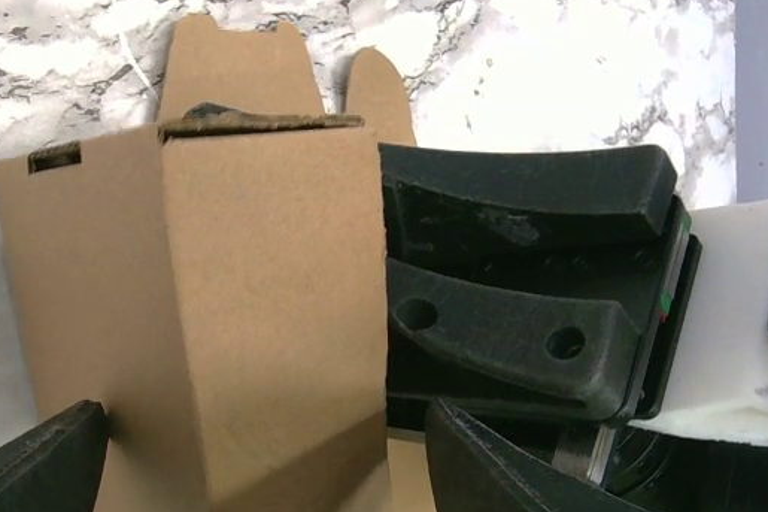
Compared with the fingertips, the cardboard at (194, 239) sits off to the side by 1 cm to the left.
